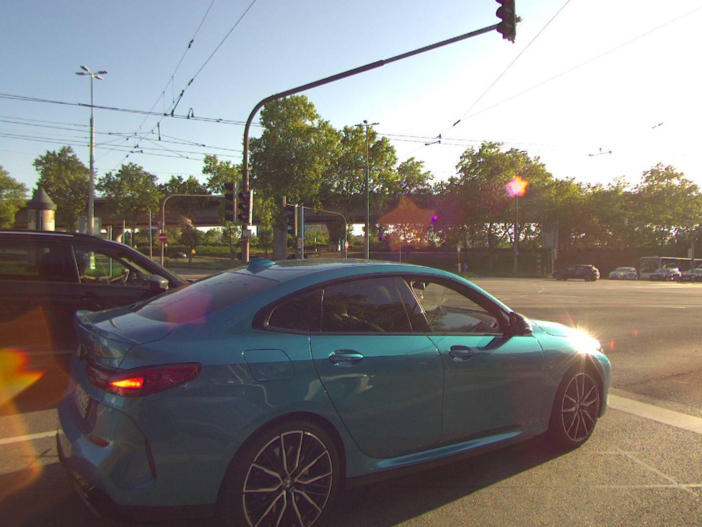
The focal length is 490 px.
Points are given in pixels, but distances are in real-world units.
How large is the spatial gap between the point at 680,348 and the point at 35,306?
9.47 metres

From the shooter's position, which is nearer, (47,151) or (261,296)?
(261,296)

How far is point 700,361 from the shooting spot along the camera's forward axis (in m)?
7.48

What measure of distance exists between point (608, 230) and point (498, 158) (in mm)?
18588

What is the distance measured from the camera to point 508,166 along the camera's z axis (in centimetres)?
7012

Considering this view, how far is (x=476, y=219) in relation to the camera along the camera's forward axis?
229 feet

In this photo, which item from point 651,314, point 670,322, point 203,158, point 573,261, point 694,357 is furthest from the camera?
point 573,261

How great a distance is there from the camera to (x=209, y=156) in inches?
2046

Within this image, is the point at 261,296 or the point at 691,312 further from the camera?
the point at 691,312

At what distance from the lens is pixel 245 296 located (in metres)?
2.64

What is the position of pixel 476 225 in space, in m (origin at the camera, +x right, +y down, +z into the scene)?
(18.24, -5.34, 72.30)

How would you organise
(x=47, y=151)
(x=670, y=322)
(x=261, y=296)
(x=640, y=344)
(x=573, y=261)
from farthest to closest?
1. (x=573, y=261)
2. (x=47, y=151)
3. (x=670, y=322)
4. (x=640, y=344)
5. (x=261, y=296)

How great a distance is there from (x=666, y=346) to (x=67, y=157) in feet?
247

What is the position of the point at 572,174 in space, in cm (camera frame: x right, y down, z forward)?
(3129, -1216, 7105)

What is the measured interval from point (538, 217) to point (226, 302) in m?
72.8

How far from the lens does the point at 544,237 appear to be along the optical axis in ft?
191

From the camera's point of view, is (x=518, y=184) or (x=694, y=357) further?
(x=518, y=184)

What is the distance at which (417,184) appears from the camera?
256 feet

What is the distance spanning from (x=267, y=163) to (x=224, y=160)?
31.7 feet

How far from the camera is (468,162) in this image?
7166 centimetres

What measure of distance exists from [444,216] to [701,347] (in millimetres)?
66125

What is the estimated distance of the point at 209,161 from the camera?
172ft

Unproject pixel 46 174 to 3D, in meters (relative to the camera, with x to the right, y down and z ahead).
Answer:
(-42.04, -11.78, 64.70)
